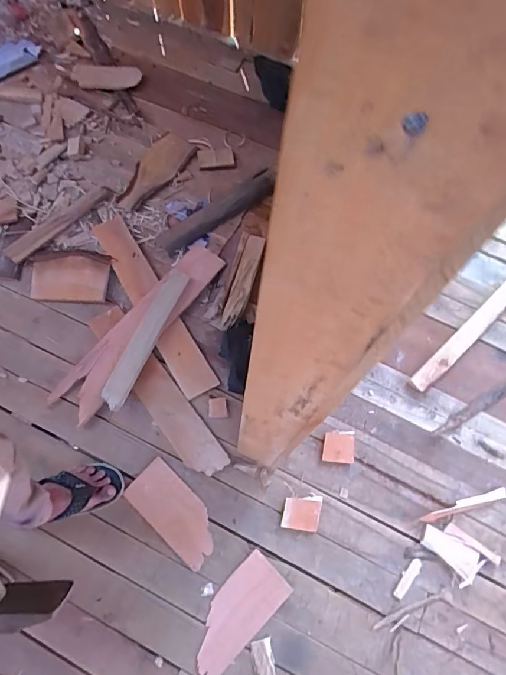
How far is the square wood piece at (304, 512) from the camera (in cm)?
101.4
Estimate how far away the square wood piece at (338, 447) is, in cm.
106.2
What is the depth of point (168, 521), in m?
1.000
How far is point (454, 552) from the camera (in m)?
0.990
